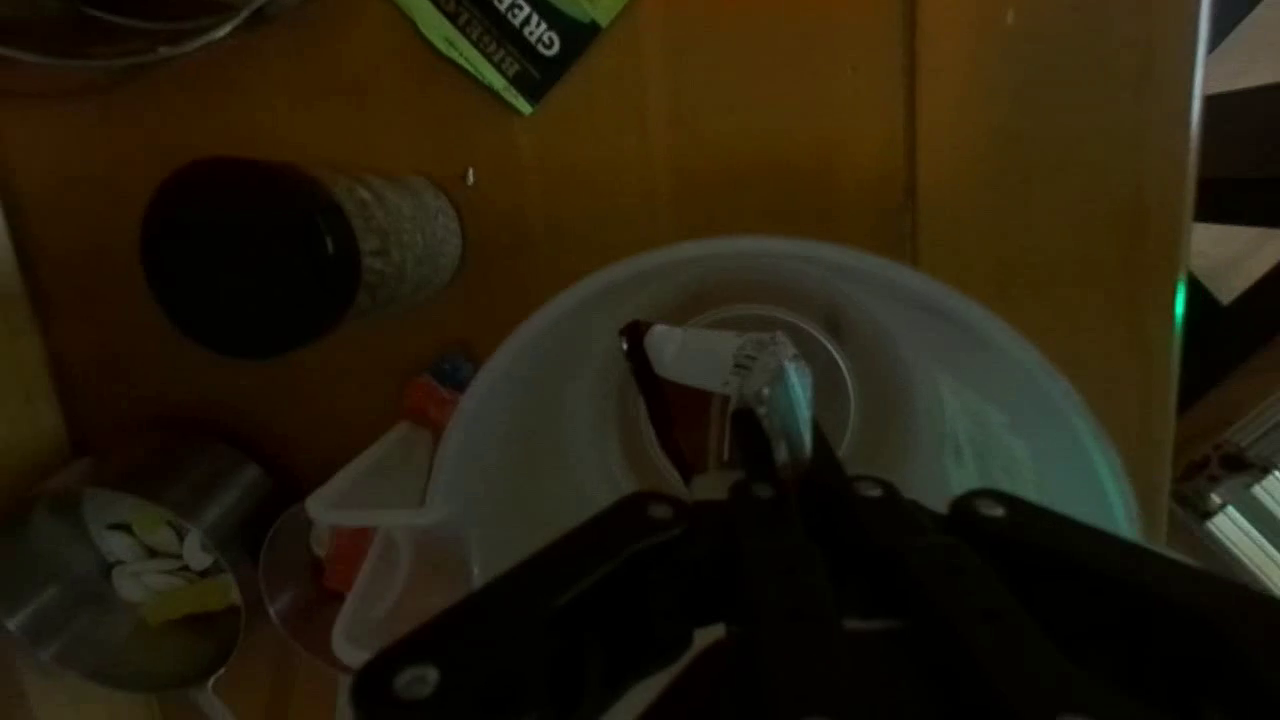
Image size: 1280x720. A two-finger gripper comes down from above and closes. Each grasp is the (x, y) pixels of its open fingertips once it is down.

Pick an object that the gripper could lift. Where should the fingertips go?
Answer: [[278, 112], [343, 376]]

